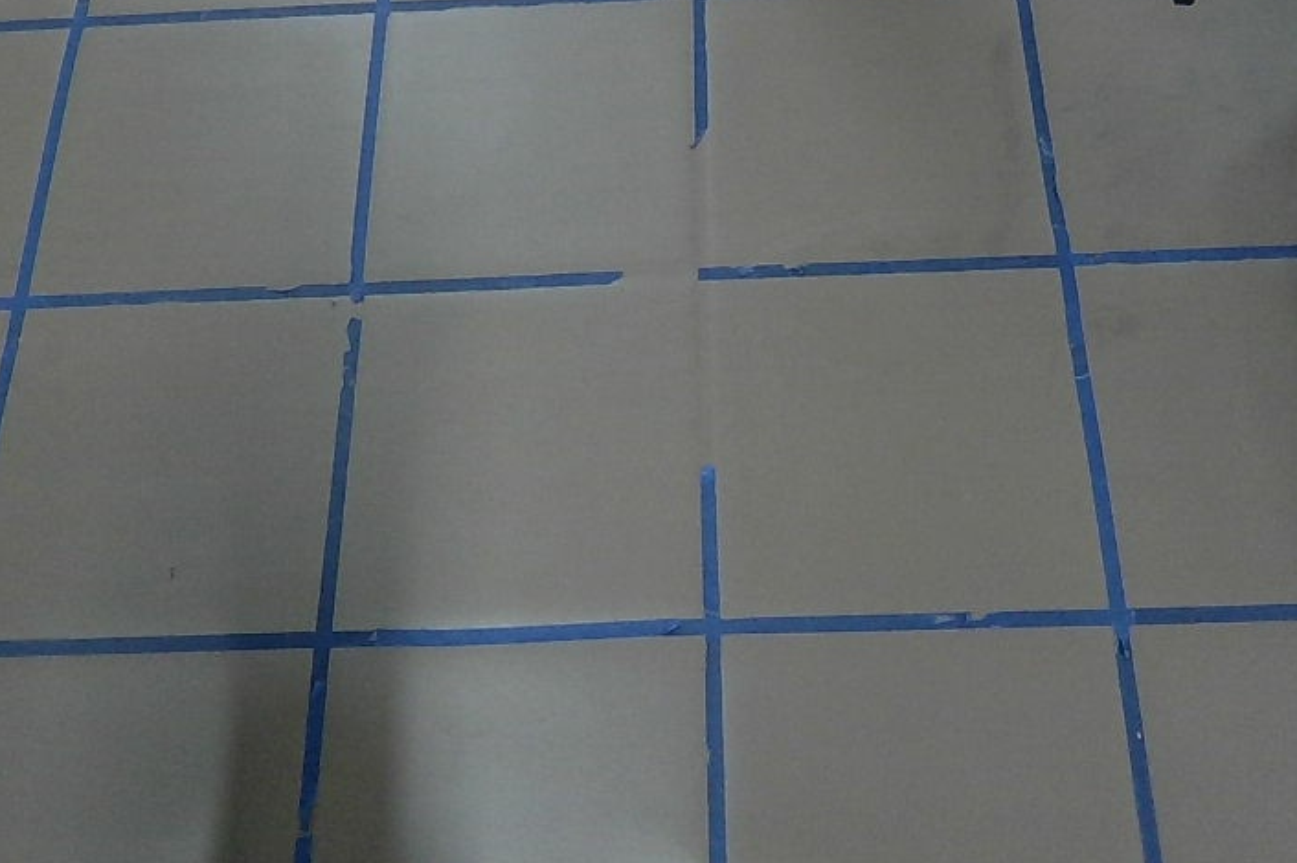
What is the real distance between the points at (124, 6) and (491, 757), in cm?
64.4
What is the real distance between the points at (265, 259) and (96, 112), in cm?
19.2
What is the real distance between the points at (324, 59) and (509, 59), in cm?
14.5
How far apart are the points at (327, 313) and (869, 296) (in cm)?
37.4
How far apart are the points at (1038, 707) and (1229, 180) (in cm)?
39.0
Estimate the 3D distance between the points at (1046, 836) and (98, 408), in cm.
65.8
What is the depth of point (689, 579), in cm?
79.7
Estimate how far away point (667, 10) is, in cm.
98.0
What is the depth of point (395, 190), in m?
0.928
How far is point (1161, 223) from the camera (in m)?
0.880
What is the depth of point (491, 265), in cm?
89.9
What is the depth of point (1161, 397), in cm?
83.2
